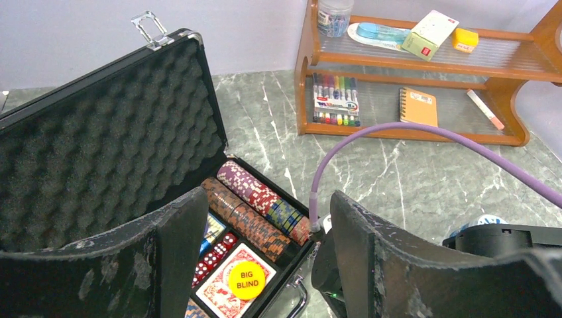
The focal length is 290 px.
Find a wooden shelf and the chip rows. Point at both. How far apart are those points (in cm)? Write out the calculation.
Wooden shelf: pixel (517, 126), depth ≈ 61.5 cm
Chip rows: pixel (256, 205), depth ≈ 44.0 cm
Gap across the image ≈ 57.1 cm
Depth gap = 61.5 − 44.0 = 17.5 cm
Straight-line distance = √(gap across the image² + depth gap²) = √(57.1² + 17.5²) = 59.7 cm
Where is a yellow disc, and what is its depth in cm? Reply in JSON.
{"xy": [247, 279], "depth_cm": 38.0}
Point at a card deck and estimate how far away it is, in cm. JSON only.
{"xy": [223, 291], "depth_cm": 37.6}
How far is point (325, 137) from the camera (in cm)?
58.0
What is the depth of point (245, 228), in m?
0.41
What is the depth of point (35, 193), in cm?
28.6
